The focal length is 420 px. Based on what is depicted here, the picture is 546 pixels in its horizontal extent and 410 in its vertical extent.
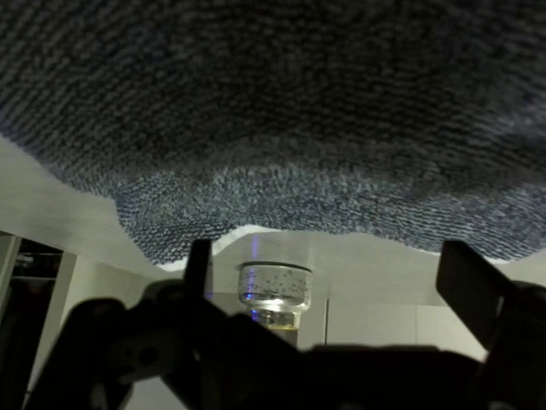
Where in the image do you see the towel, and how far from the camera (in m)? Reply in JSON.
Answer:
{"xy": [249, 113], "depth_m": 0.127}

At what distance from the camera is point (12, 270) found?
3016 mm

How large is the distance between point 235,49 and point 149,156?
2.58 inches

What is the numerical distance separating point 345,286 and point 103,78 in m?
0.467

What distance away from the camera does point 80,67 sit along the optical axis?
114 millimetres

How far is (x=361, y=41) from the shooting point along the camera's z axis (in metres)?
0.104

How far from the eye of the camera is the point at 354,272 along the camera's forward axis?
45.5 centimetres

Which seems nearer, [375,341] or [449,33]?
[449,33]

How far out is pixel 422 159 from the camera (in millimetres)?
145

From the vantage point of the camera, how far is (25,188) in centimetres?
28.5

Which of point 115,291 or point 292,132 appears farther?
point 115,291

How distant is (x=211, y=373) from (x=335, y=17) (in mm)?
87

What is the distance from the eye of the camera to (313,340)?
211.7 cm

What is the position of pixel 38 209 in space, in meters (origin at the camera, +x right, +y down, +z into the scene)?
(-0.191, 0.004, 0.331)

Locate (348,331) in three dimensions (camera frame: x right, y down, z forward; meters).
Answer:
(0.378, 0.634, 2.106)

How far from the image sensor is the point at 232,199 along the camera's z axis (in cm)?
19.1

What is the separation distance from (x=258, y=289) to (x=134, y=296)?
280.9cm

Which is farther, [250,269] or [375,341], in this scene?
[375,341]
